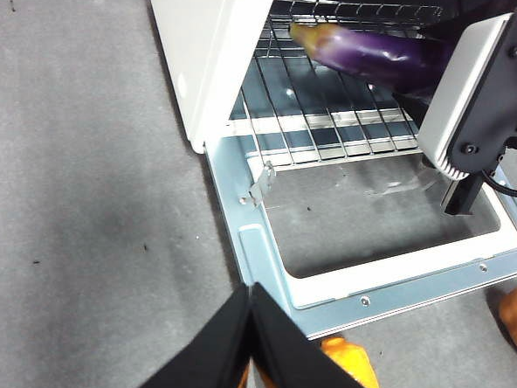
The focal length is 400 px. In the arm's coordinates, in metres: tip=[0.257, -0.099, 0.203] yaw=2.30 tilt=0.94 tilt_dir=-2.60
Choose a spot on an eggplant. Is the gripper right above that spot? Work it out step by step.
Eggplant: pixel (375, 53)
Where the gripper would land: (186, 377)
Offset right in the image ≈ 0.093 m
Offset up in the image ≈ 0.182 m
Image right, in the arm's axes = (cos(yaw), sin(yaw)) = (cos(2.30), sin(2.30)) = (-0.666, 0.746)
Image up, in the arm's axes = (-sin(yaw), cos(yaw)) = (-0.746, -0.666)
Move = offset right * image right + offset up * image up = 0.093 * (-0.666, 0.746) + 0.182 * (-0.746, -0.666) = (-0.198, -0.052) m
Target = tip + move = (0.257, -0.099) + (-0.198, -0.052) = (0.059, -0.151) m
Distance to move = sqrt((-0.198)^2 + (-0.052)^2) = 0.205 m
Lined up (within 0.02 m)? 0.205 >= 0.02, so no
